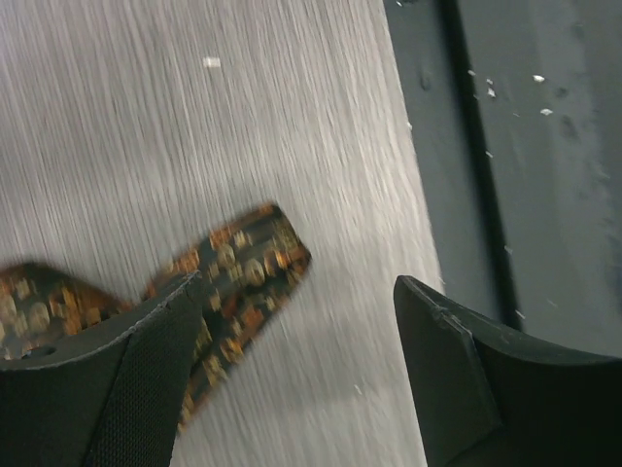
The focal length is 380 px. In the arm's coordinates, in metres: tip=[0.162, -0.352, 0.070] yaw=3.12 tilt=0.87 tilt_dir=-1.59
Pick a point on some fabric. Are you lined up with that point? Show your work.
Fabric: pixel (251, 262)
Spot straight below the gripper: (304, 271)
Offset right in the picture ≈ -0.024 m
Offset up in the picture ≈ 0.006 m
Picture right, in the arm's axes = (cos(yaw), sin(yaw)) = (cos(3.12), sin(3.12)) = (-1.000, 0.022)
Picture up, in the arm's axes = (-sin(yaw), cos(yaw)) = (-0.022, -1.000)
Move = offset right × picture right + offset up × picture up = -0.024 × (-1.000, 0.022) + 0.006 × (-0.022, -1.000) = (0.024, -0.007) m
Target = tip + move = (0.162, -0.352) + (0.024, -0.007) = (0.186, -0.359) m
Distance to move = √(0.024² + (-0.007)²) = 0.025 m
Lined up (within 0.02 m)? 0.025 ≥ 0.02, so no
